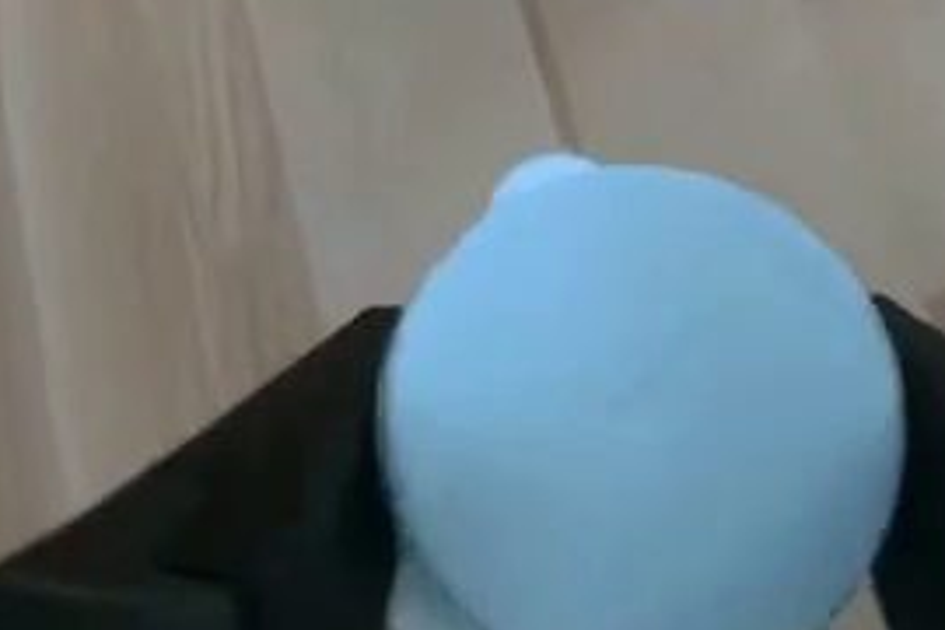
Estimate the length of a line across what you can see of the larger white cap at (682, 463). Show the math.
True size ≈ 3.9 cm
Edge pixels: (387, 375), (883, 524)
Apparent size = √((883 - 387)² + (524 - 375)²) = 518 px
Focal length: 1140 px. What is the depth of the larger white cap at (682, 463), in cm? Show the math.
Depth = focal length · true size / apparent size = 1140 · 3.9 / 518 = 8.6 cm
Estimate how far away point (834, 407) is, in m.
0.09
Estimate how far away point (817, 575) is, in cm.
8.3
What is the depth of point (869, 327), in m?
0.09
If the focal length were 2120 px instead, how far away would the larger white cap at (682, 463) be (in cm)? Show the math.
Depth = focal length · true size / apparent size = 2120 · 3.9 / 518 = 16.0 cm
